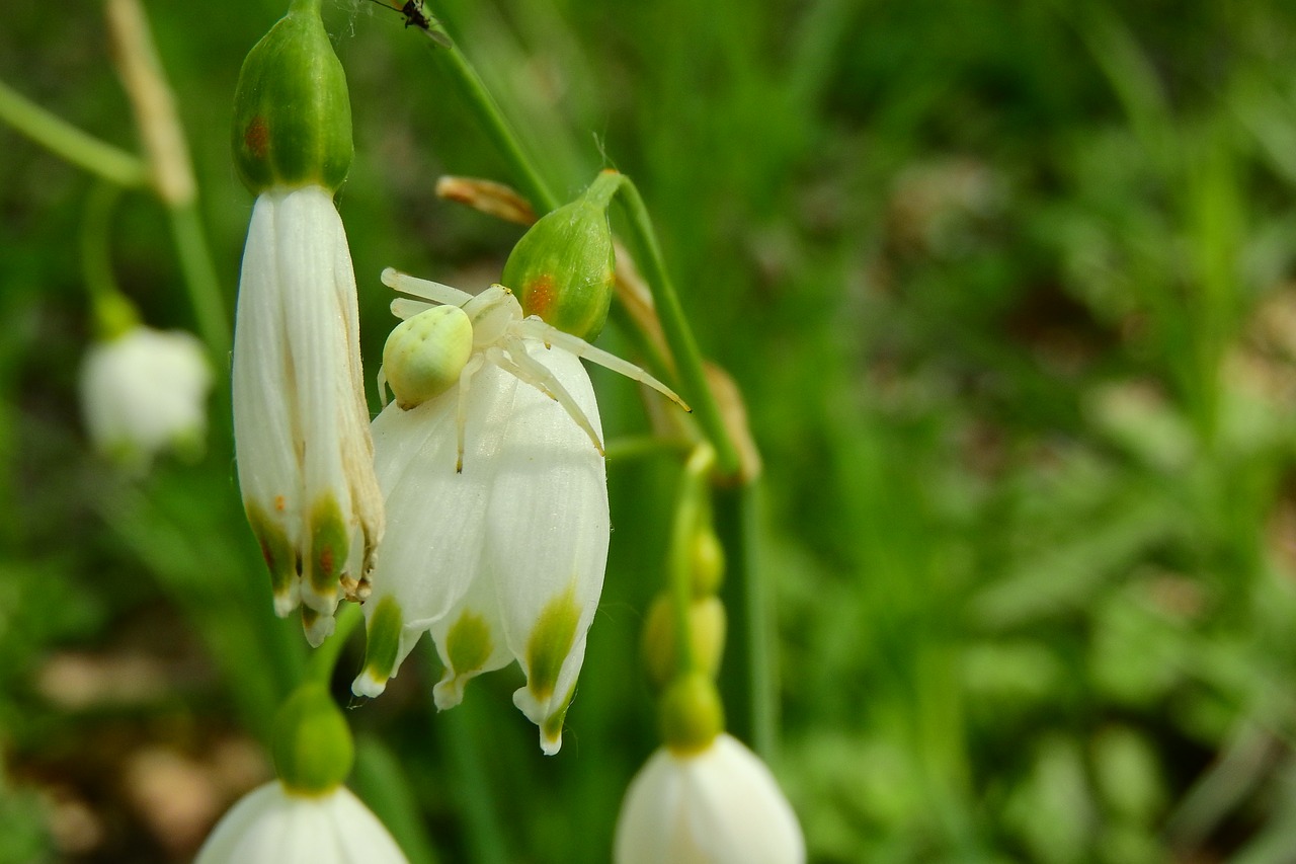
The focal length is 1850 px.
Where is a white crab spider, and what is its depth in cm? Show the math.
Position in the image: (477, 342)
Opposite edges: (392, 332), (687, 405)
Size in pixels = sqrt((687 - 392)**2 + (405 - 332)**2) = 304 px
True size ~ 1.2 cm
Depth = focal length * true size / size in pixels = 1850 * 1.2 / 304 = 7.3 cm
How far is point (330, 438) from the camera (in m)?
0.071
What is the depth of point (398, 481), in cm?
7.4
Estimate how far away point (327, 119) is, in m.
0.073
